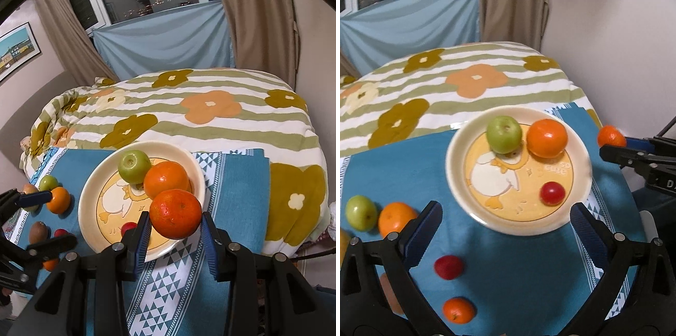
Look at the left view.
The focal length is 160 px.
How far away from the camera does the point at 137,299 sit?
0.148 m

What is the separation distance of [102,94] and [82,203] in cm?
115.6

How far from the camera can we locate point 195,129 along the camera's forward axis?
0.605 meters

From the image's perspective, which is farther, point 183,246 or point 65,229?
point 65,229

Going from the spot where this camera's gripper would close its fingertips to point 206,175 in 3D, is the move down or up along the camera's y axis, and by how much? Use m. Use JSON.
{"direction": "up", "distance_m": 0.032}

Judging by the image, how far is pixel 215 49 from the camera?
3.384 feet

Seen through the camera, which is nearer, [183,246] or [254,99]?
[183,246]

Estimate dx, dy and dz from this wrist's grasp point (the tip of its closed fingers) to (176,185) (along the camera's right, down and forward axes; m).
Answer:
(0.003, -0.023, 0.057)

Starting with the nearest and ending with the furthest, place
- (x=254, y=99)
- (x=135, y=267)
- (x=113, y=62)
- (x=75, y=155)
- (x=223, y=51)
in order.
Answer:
(x=135, y=267)
(x=75, y=155)
(x=254, y=99)
(x=223, y=51)
(x=113, y=62)

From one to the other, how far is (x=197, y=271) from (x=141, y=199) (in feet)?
0.437

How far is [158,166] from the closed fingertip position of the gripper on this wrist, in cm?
9.2

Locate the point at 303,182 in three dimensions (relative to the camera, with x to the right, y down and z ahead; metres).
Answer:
(0.378, 0.035, 0.322)

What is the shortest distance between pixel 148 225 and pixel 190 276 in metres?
0.109

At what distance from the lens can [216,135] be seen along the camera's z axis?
1.819 feet

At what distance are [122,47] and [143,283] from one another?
1752mm

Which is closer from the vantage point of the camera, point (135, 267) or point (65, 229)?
point (135, 267)

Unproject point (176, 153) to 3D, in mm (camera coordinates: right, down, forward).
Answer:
(13, -22, 248)

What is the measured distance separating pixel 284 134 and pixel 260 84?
46.1cm

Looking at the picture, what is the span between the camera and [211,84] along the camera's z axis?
78.5cm

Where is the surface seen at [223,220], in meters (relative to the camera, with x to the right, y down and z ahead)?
(0.071, 0.067, 0.184)

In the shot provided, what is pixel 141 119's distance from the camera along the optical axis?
729 millimetres

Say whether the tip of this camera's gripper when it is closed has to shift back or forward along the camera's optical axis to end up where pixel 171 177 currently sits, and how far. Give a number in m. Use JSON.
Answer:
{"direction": "forward", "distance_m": 0.060}

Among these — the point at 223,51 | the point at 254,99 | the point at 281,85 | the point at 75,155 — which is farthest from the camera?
the point at 223,51

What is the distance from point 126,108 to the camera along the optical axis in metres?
0.880

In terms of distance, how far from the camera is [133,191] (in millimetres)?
250

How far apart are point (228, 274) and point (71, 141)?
1057mm

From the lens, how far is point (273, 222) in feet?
1.067
